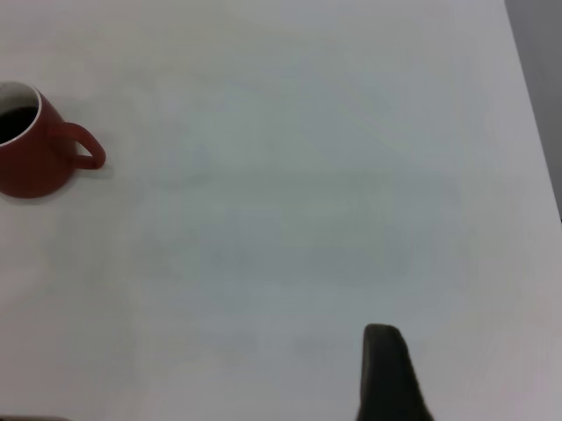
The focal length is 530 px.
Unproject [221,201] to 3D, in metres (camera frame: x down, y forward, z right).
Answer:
(-0.014, 0.537, -0.055)

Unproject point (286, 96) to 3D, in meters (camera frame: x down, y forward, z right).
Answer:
(-0.134, 0.601, 0.012)

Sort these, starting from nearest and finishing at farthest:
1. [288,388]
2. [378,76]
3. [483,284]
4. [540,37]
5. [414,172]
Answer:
[288,388] → [483,284] → [414,172] → [378,76] → [540,37]

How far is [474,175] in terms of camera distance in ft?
1.803

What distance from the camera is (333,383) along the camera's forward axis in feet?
1.486

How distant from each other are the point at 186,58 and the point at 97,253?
258mm

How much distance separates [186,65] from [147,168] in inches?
5.76

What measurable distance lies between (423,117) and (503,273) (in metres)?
0.189

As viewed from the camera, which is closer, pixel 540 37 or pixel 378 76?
pixel 378 76

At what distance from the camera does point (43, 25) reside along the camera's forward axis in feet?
2.147

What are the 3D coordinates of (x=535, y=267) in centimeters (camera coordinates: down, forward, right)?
(4.9, 50.1, 24.1)

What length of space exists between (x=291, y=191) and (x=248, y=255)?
0.082 meters

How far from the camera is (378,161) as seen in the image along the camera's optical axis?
559 mm

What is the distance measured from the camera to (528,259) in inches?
19.90

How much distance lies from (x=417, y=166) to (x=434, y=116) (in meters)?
0.070

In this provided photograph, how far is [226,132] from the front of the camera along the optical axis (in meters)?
0.577

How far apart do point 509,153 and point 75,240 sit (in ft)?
1.469

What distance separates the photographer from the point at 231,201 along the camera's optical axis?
537 millimetres

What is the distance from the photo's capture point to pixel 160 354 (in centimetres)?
46.5

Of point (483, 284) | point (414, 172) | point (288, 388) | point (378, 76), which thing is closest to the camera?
point (288, 388)

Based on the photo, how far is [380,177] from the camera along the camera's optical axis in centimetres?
55.0

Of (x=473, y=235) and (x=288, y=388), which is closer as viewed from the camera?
(x=288, y=388)

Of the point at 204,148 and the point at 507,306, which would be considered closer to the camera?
the point at 507,306
